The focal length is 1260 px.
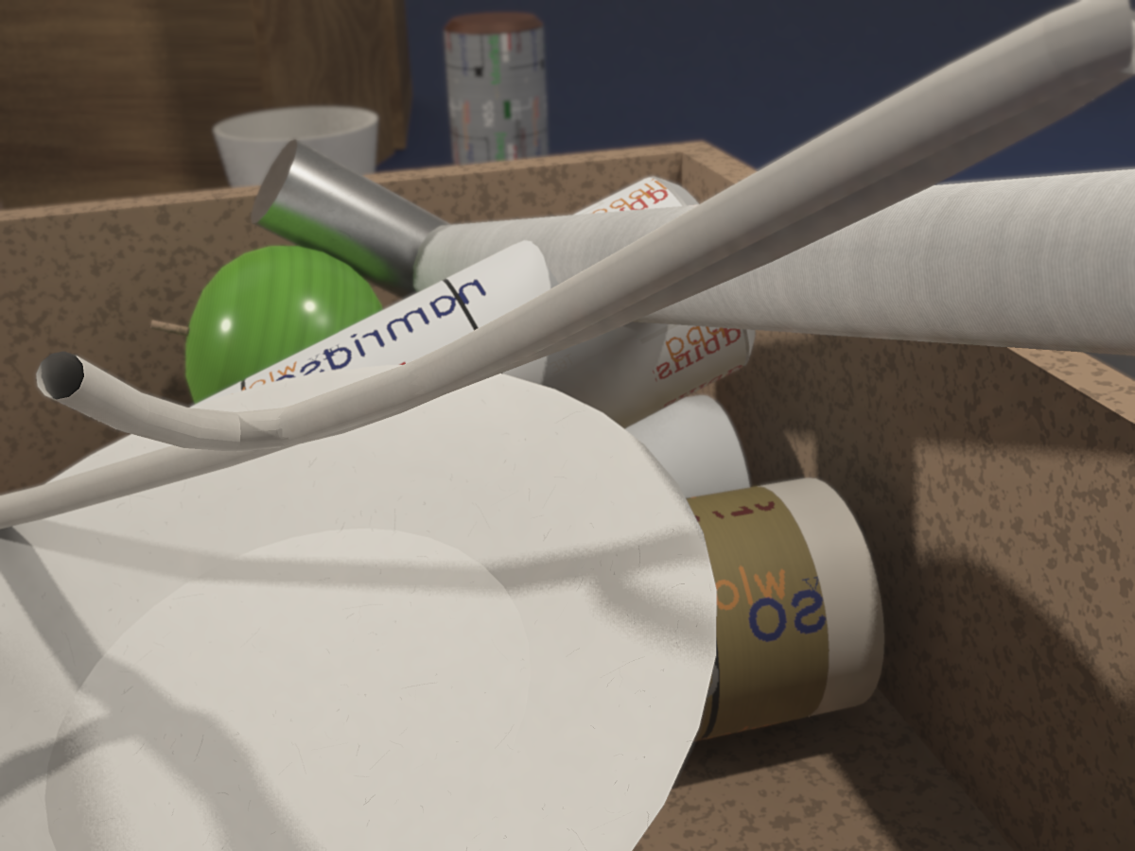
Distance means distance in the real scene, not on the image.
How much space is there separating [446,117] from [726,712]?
87.5 centimetres

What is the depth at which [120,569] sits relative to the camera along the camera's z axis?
265 mm

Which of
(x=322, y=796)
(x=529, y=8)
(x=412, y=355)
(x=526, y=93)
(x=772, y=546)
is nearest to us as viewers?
(x=322, y=796)

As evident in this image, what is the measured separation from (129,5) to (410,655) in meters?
0.653

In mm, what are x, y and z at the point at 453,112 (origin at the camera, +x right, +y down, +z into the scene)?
(-62, -170, 681)

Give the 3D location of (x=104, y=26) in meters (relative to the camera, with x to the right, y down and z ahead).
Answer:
(-0.286, -0.246, 0.777)

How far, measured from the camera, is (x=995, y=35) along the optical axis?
1415 mm

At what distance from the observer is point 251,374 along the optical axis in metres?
0.331

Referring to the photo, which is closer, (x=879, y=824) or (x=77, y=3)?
(x=879, y=824)

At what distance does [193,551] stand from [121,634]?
0.90 inches

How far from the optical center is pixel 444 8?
5.941 ft

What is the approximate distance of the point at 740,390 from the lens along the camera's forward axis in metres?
0.419

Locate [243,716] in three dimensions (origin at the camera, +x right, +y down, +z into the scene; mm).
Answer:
(-60, 54, 234)

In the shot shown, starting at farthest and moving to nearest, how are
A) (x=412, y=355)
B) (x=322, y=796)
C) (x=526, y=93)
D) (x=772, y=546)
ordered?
1. (x=526, y=93)
2. (x=772, y=546)
3. (x=412, y=355)
4. (x=322, y=796)

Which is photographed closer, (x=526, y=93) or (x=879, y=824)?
(x=879, y=824)

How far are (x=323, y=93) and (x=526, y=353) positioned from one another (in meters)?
0.725

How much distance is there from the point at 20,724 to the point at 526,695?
9.8 cm

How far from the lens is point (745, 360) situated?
12.16 inches

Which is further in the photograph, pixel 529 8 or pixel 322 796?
pixel 529 8

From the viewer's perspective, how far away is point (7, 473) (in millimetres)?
419

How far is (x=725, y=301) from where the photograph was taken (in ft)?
0.767

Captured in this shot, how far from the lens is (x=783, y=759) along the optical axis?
1.070ft

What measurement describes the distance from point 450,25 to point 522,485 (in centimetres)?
46.8
